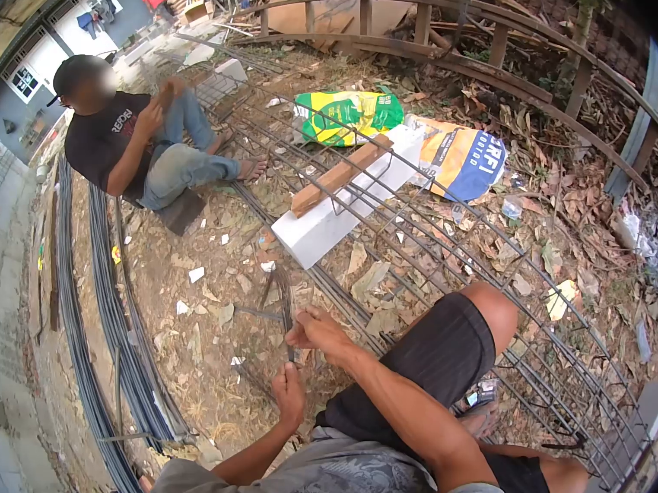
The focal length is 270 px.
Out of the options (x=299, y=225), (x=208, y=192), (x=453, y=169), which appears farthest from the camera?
(x=208, y=192)

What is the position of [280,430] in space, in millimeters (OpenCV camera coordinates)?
(-92, 368, 431)

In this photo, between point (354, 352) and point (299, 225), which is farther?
point (299, 225)

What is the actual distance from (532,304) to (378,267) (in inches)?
21.62

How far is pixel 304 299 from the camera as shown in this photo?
0.70m

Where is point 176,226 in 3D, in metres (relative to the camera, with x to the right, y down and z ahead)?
(-0.655, -0.095, 1.008)

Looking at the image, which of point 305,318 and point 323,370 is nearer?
point 305,318

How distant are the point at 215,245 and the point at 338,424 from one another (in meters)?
0.84

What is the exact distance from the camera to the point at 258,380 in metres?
0.74

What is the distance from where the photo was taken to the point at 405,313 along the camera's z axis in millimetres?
763

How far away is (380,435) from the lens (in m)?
0.38

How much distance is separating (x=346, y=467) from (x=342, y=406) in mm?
176

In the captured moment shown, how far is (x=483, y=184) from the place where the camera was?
0.84m

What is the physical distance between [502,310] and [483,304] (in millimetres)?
34

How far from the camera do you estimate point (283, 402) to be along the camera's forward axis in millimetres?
470

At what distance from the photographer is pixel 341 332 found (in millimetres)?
435

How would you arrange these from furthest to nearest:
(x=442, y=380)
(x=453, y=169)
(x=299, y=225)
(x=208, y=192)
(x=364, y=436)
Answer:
(x=208, y=192) > (x=453, y=169) > (x=299, y=225) > (x=364, y=436) > (x=442, y=380)

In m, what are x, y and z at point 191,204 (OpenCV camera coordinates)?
(-0.580, -0.185, 1.011)

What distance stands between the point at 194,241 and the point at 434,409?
105.5 centimetres

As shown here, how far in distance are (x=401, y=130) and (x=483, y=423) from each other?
93.9 cm

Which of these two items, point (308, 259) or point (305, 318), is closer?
point (305, 318)

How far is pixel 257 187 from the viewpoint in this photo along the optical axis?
1.06 meters

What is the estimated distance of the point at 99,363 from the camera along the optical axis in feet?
2.71
